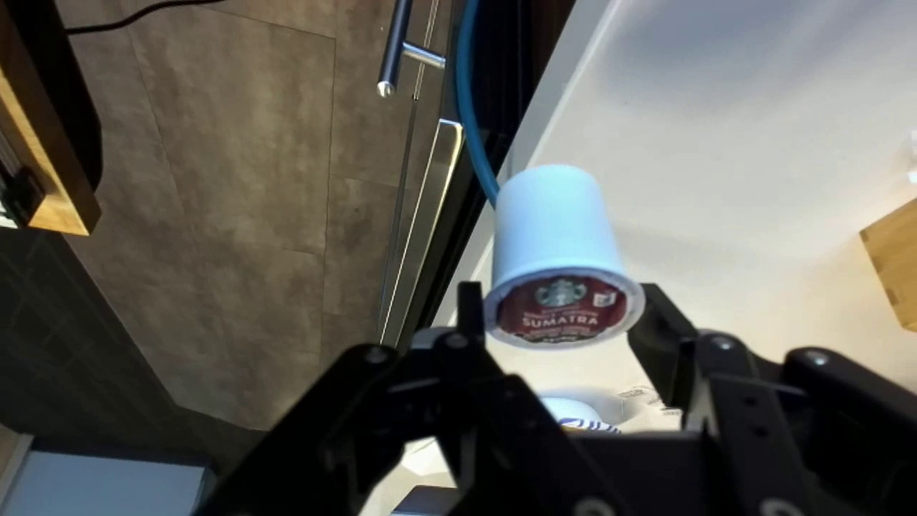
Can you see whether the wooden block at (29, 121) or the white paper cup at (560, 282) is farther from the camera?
the wooden block
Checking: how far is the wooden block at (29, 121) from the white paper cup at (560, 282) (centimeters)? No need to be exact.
42 cm
